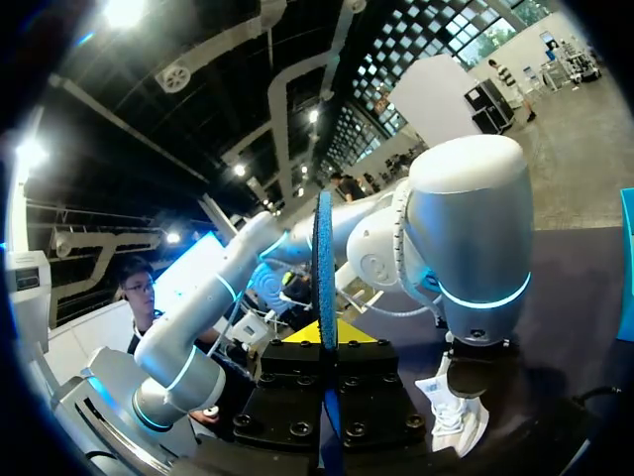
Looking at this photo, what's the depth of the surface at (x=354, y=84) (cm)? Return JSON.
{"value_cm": 582}
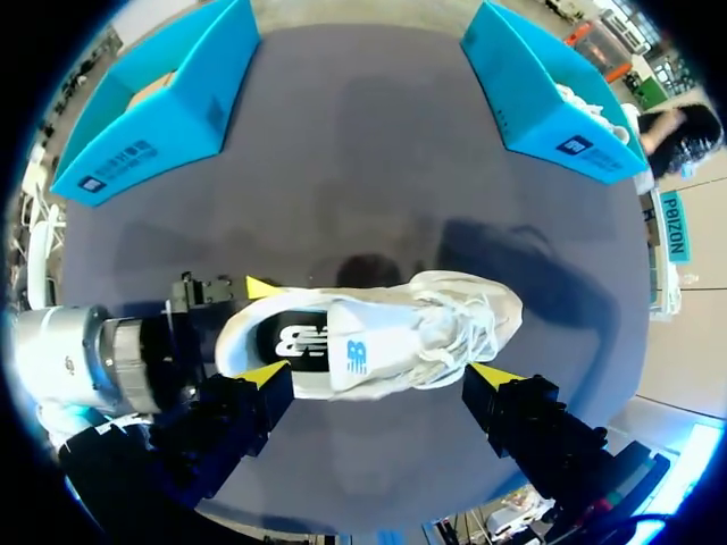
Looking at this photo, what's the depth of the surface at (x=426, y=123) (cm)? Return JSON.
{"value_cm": 27}
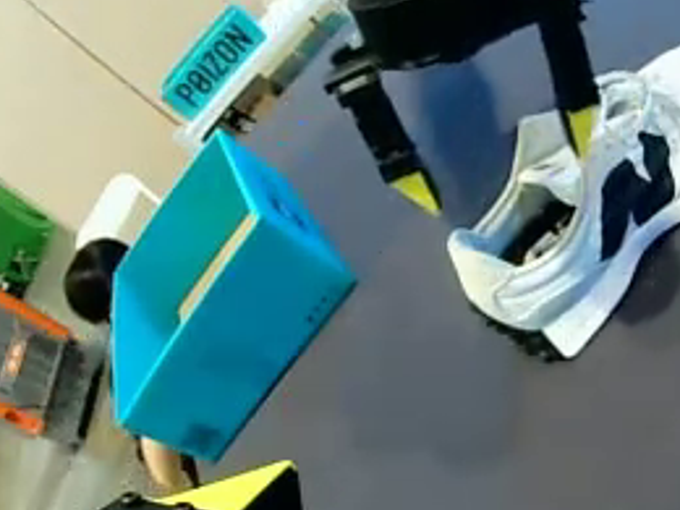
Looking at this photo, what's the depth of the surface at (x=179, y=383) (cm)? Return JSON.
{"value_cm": 59}
